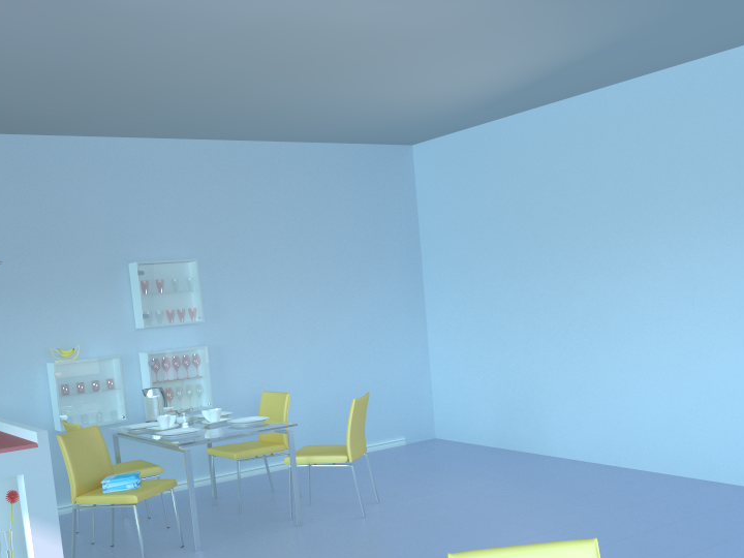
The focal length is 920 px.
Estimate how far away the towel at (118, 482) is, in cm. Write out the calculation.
Edges: (101, 485), (140, 480)
Physical span ≈ 20.9 cm
Apparent span = √((140 - 101)² + (485 - 480)²) = 39 px
Distance from the camera = focal length × physical span / apparent span = 920 × 20.9 / 39 = 493.0 cm
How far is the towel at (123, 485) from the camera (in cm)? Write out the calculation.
Edges: (101, 485), (140, 482)
Physical span ≈ 20.7 cm
Apparent span = √((140 - 101)² + (485 - 482)²) = 39 px
Distance from the camera = focal length × physical span / apparent span = 920 × 20.7 / 39 = 488.3 cm
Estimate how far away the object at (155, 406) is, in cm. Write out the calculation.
Edges: (152, 387), (155, 420)
Physical span ≈ 21.4 cm
Apparent span = √((155 - 152)² + (420 - 387)²) = 33 px
Distance from the camera = focal length × physical span / apparent span = 920 × 21.4 / 33 = 596.6 cm
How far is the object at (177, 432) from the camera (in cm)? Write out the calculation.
Edges: (157, 432), (204, 429)
Physical span ≈ 26.9 cm
Apparent span = √((204 - 157)² + (432 - 429)²) = 47 px
Distance from the camera = focal length × physical span / apparent span = 920 × 26.9 / 47 = 526.6 cm
